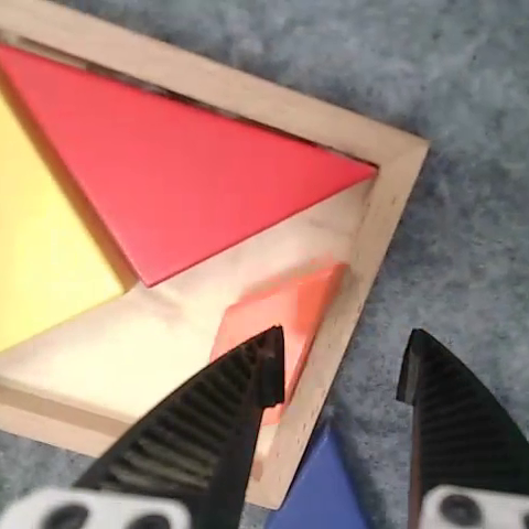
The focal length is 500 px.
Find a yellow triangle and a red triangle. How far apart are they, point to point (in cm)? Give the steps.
Yellow triangle: at (18, 254), depth ~ 13.2 cm
Red triangle: at (173, 187), depth ~ 12.5 cm
Difference in the image plane ~ 4.6 cm
Depth difference = 13.2 - 12.5 = 0.7 cm
Straight-line distance = sqrt(difference in the image plane**2 + depth difference**2) = sqrt(4.6**2 + 0.7**2) = 4.7 cm
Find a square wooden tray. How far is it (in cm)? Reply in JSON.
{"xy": [387, 211], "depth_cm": 12.6}
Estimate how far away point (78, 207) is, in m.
0.129
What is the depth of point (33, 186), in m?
0.126
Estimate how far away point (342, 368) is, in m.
0.153
